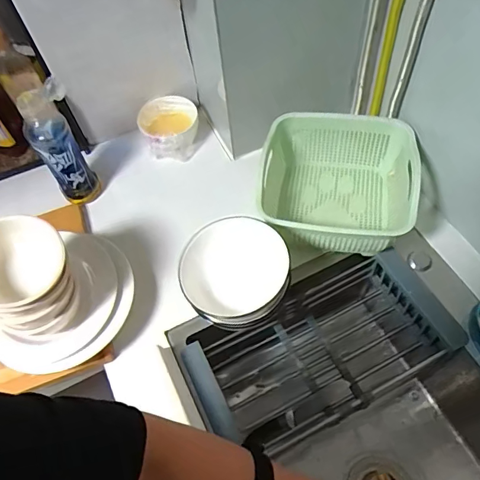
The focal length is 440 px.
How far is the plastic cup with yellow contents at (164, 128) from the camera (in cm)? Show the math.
Edge pixels: (167, 95), (167, 158)
Physical span ≈ 12.2 cm
Span in pixels = 158 - 95 = 63 px
Depth = focal length * physical span / span in pixels = 440 * 12.2 / 63 = 85.2 cm
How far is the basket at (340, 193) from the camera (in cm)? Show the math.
Edge pixels: (259, 184), (421, 184)
Physical span ≈ 26.6 cm
Span in pixels = 421 - 259 = 162 px
Depth = focal length * physical span / span in pixels = 440 * 26.6 / 162 = 72.2 cm
